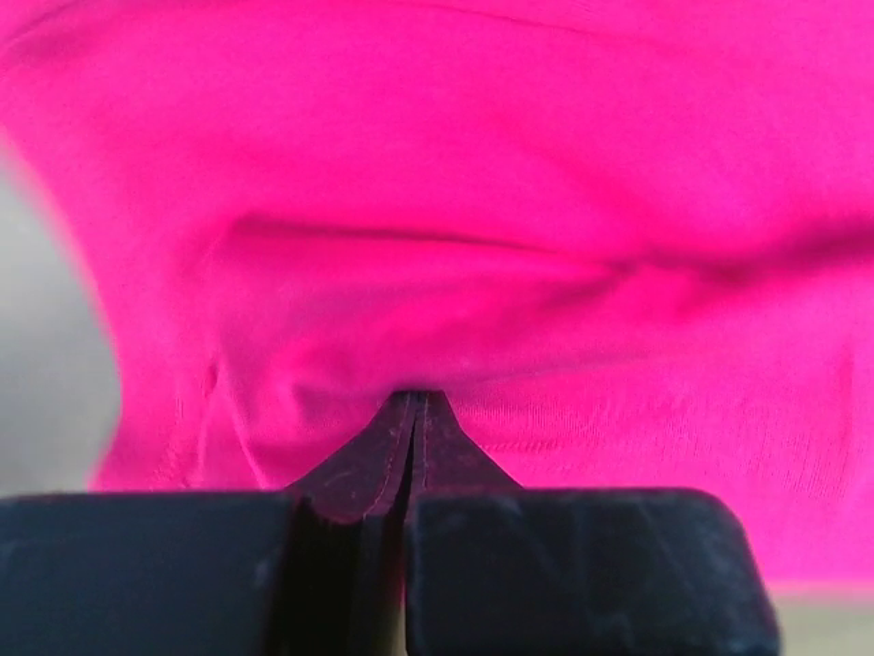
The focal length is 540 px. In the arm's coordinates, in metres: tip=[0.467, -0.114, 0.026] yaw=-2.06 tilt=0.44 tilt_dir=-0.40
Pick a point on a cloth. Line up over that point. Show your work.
Cloth: pixel (583, 217)
Where the gripper would land: (420, 389)
Gap right in the image ≈ 0.043 m
Gap up in the image ≈ 0.048 m
Image right, in the arm's axes = (cos(yaw), sin(yaw)) = (cos(-2.06), sin(-2.06)) = (-0.470, -0.883)
Image up, in the arm's axes = (-sin(yaw), cos(yaw)) = (0.883, -0.470)
Move = gap right × image right + gap up × image up = 0.043 × (-0.470, -0.883) + 0.048 × (0.883, -0.470) = (0.022, -0.061) m
Goal = tip + move = (0.467, -0.114) + (0.022, -0.061) = (0.489, -0.175) m
Length of the move = √(0.022² + (-0.061)²) = 0.065 m
Lined up before the move (within 0.02 m)? 0.065 ≥ 0.02, so no
